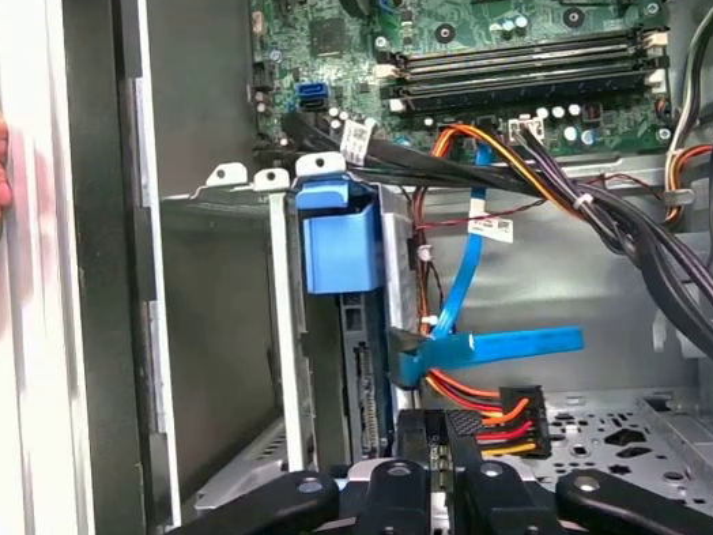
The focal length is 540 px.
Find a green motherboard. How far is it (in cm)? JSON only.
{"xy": [456, 30], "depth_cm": 32.0}
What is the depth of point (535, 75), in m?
0.303
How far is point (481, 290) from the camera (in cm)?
33.3
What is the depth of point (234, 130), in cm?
28.5
